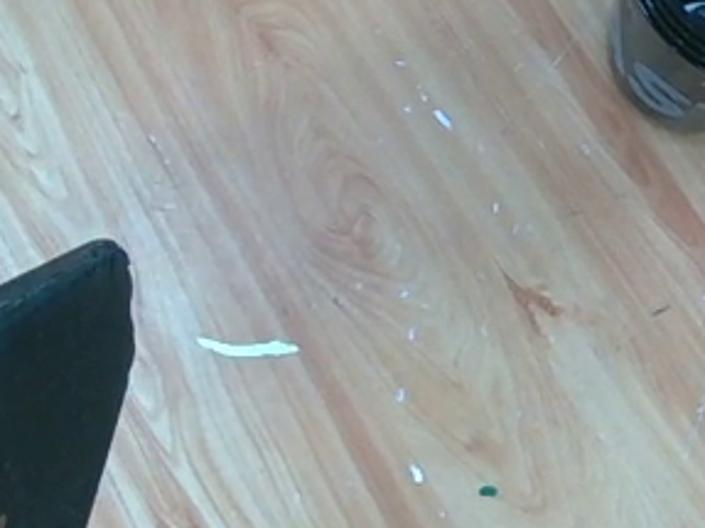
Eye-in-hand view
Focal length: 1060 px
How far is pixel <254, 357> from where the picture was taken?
14.8 in
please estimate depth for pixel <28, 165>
15.3 in
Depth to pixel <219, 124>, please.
15.3 in
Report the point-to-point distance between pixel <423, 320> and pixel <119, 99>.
5.4 in
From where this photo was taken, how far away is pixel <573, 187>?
15.0 in
